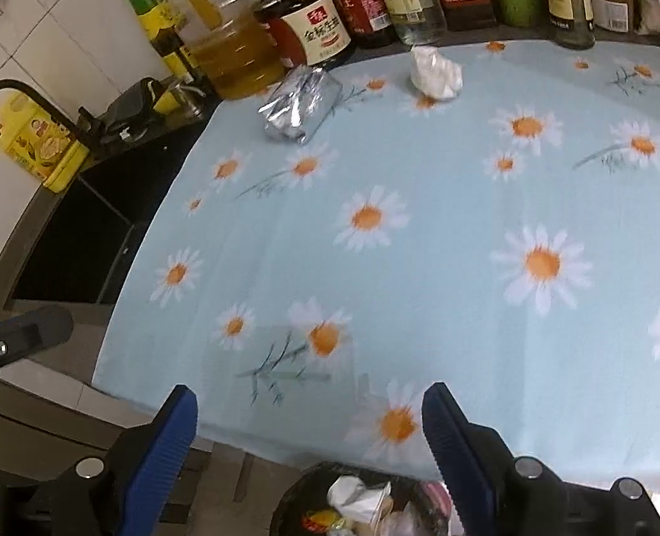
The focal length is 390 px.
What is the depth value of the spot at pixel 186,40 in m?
0.423
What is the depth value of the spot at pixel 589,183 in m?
0.230
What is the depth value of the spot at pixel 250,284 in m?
0.299
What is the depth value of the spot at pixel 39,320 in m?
0.139
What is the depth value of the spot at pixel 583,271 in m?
0.202
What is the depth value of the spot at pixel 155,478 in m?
0.078
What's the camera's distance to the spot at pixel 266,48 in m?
0.452
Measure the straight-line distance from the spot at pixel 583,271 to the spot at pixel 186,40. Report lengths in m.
0.508
